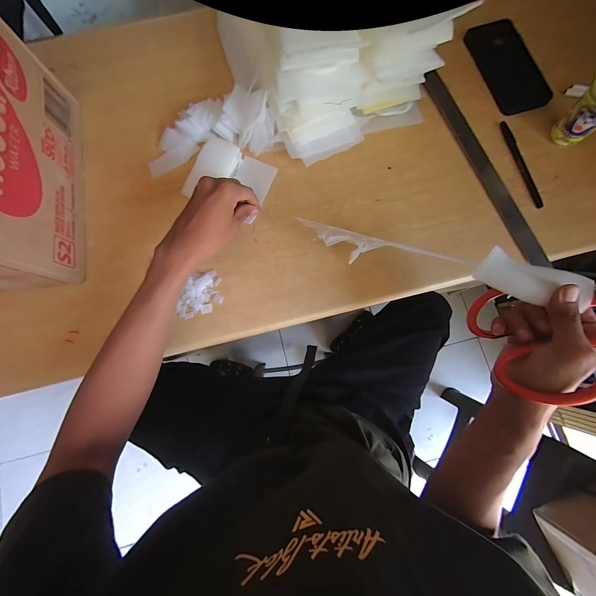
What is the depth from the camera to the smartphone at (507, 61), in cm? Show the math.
Edge pixels: (484, 24), (530, 110)
True size across the line of sight ≈ 15.6 cm
Apparent size = sqrt((530 - 484)^2 + (110 - 24)^2) = 98 px
Focal length ≈ 260 px
Depth = focal length * true size / apparent size = 260 * 15.6 / 98 = 41.4 cm
